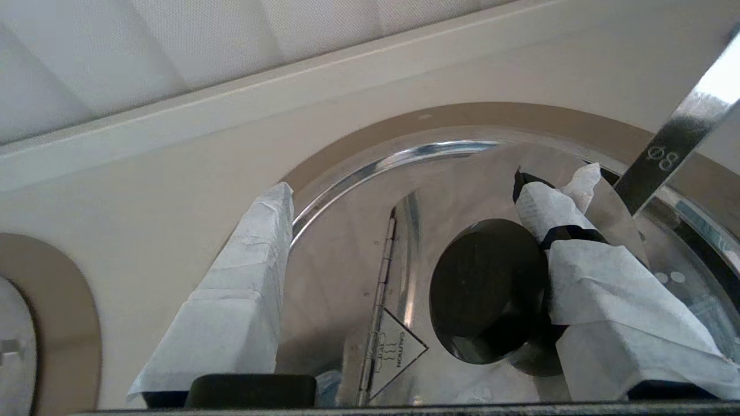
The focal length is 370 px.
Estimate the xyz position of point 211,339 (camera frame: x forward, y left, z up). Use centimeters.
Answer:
(6.7, 2.9, -2.4)

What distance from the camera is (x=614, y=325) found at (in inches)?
2.64

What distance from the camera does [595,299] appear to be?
0.073 meters

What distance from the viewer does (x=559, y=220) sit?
96 mm

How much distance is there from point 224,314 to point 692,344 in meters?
0.084

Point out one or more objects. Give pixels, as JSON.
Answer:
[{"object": "straight flat utensil handle", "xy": [665, 155]}, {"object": "lid", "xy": [346, 248]}]

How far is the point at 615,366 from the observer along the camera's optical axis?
6.5 cm

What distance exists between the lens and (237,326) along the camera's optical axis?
0.070m

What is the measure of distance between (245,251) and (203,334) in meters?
0.025

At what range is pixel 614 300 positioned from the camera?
72 mm

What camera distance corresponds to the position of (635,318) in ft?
0.224

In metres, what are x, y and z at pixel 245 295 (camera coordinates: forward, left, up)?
(0.077, 0.026, -0.018)

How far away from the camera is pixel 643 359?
6.1 cm
